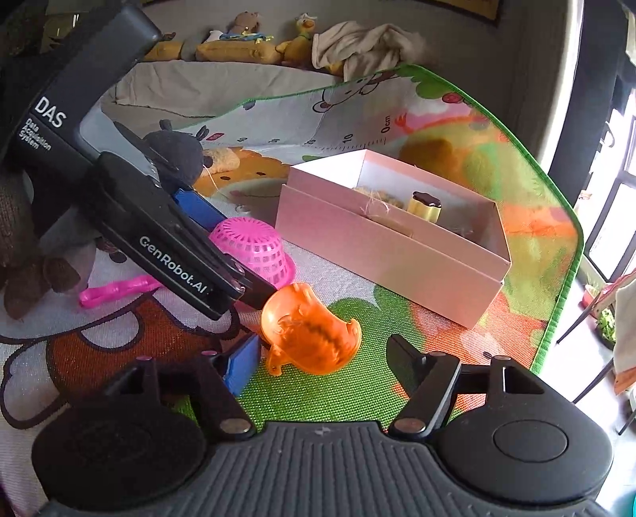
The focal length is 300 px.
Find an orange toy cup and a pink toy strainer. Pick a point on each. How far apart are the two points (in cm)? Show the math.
Orange toy cup: at (305, 336), depth: about 13.4 cm
Pink toy strainer: at (248, 239), depth: about 19.2 cm
Difference in the image plane: about 6.5 cm
Depth difference = 19.2 - 13.4 = 5.8 cm
Total distance = sqrt(difference in the image plane^2 + depth difference^2) = sqrt(6.5^2 + 5.8^2) = 8.7 cm
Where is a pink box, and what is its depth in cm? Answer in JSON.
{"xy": [453, 275], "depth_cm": 20.9}
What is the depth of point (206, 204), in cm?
22.9
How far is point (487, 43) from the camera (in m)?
0.819
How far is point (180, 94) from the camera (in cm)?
119.1
